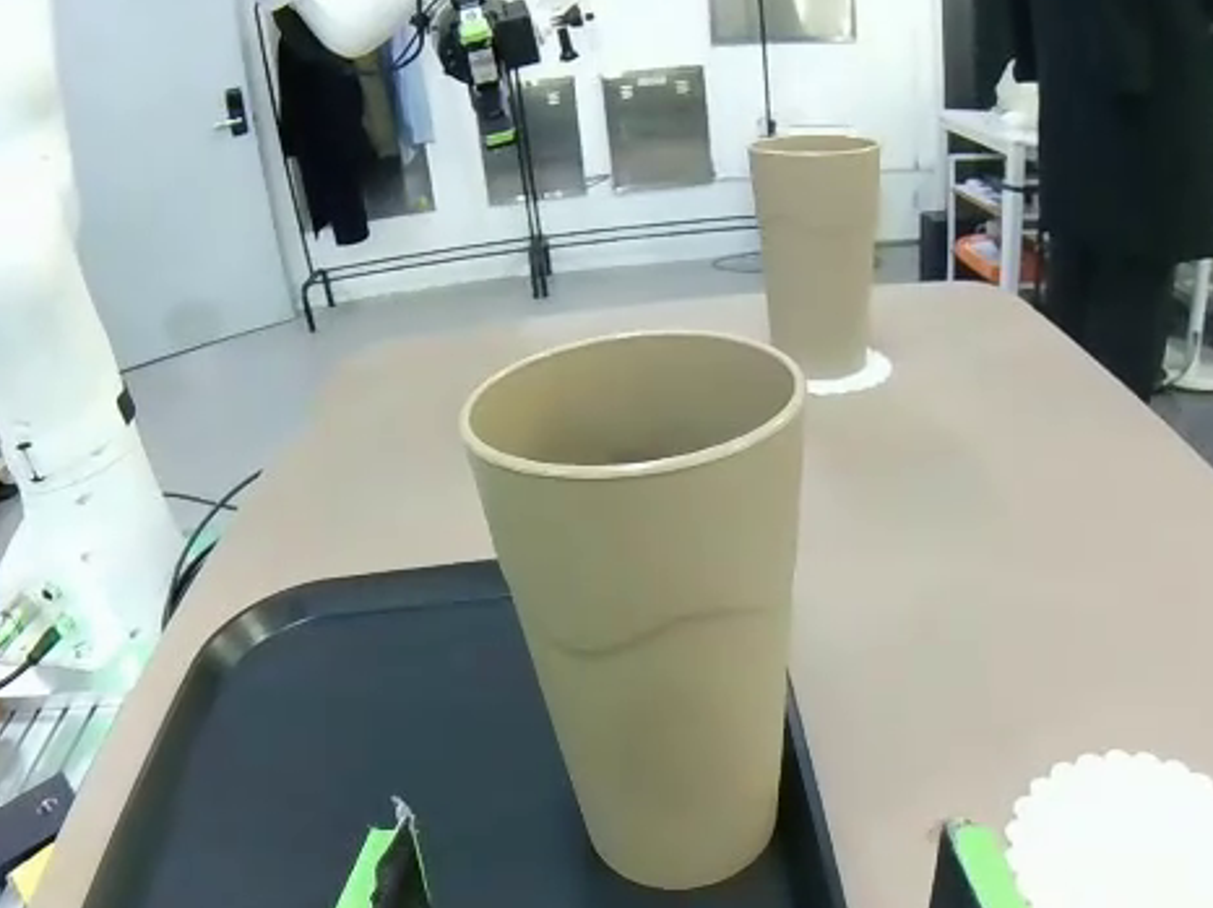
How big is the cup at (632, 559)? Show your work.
Real span ≈ 16.7 cm
Edges: (632, 334), (632, 880)
Span in pixels = 880 - 334 = 546 px
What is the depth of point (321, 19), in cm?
73.2
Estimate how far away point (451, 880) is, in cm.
30.0
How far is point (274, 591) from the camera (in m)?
0.461
